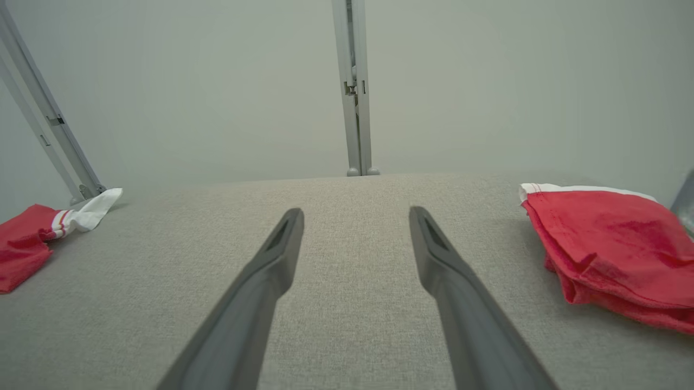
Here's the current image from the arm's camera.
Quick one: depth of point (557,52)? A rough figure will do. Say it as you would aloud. Sixty-five centimetres
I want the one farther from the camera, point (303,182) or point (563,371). Point (303,182)
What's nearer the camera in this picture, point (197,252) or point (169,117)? Point (197,252)
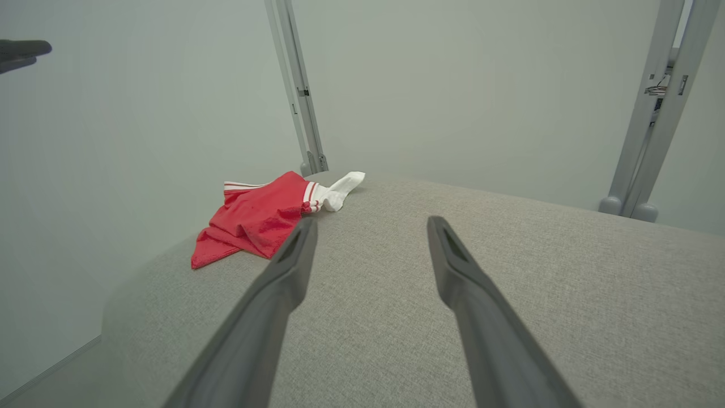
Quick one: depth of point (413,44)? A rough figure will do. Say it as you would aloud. Seventy-six centimetres
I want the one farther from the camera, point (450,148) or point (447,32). Point (450,148)
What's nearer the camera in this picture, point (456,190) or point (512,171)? Point (456,190)
